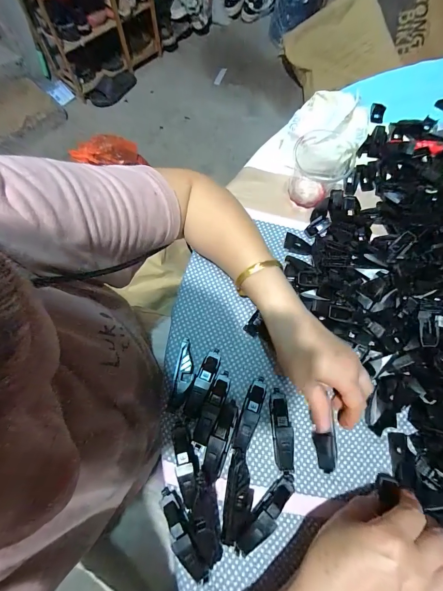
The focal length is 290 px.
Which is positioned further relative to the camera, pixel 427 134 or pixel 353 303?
pixel 427 134

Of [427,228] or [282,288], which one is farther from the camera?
[427,228]

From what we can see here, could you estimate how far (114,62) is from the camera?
65.72 inches

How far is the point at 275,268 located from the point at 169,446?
21.7cm

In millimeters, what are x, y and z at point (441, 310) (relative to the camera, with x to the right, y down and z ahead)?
(252, 17, 328)

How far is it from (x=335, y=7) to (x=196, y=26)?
965mm

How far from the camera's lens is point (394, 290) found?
0.341 m

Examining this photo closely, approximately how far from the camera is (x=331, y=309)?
0.333 meters

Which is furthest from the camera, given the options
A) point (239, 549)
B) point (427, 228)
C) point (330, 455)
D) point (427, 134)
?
point (427, 134)

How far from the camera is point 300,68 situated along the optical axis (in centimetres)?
175.3

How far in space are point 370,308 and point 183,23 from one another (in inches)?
97.34

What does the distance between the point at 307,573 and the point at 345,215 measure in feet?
1.245

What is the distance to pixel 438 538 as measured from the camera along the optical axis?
0.726 ft

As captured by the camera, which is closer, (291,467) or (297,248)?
(291,467)

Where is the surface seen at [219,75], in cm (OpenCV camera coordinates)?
(-1.3, -165.2, 215.5)

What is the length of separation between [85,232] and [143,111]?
1.909 metres

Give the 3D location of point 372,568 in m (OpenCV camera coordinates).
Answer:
(0.109, 0.197, 0.207)

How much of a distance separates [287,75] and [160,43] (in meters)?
0.857

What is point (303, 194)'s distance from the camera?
0.402 metres

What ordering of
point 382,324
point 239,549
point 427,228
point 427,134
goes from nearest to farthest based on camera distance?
point 239,549 → point 382,324 → point 427,228 → point 427,134

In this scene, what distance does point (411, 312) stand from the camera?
13.10 inches

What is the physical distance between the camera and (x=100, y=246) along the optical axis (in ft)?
0.879

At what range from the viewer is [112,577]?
402mm
